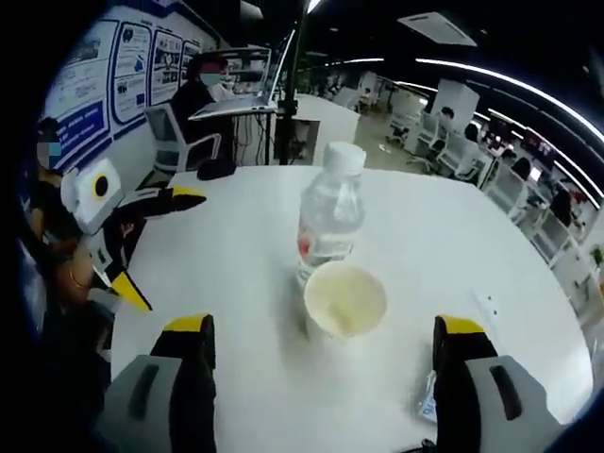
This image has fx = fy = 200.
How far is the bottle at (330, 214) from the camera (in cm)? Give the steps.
True size ≈ 5.7 cm
Edges: (300, 212), (364, 218)
Size in the image = √((364 - 300)² + (218 - 212)²) = 64 px
Distance from the camera = focal length · true size / size in the image = 200 · 5.7 / 64 = 17.8 cm
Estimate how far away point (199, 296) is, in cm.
21.1
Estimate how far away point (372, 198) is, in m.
0.455
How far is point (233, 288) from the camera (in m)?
0.232
